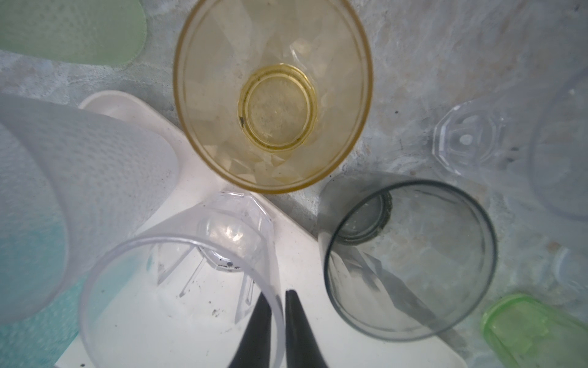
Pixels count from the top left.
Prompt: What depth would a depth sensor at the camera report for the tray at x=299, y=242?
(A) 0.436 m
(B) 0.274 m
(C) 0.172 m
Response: C

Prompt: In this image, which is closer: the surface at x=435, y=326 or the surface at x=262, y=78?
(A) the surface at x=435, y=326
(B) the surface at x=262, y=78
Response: A

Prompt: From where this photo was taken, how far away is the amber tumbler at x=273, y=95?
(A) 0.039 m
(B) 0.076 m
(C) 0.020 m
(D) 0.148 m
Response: D

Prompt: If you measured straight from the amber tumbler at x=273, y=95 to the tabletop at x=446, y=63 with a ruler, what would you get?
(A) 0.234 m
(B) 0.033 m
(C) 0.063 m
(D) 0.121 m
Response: D

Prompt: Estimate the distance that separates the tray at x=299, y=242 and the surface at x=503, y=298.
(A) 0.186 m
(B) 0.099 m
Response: A

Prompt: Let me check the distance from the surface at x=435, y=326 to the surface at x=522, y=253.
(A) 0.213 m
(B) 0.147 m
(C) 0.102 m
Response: B

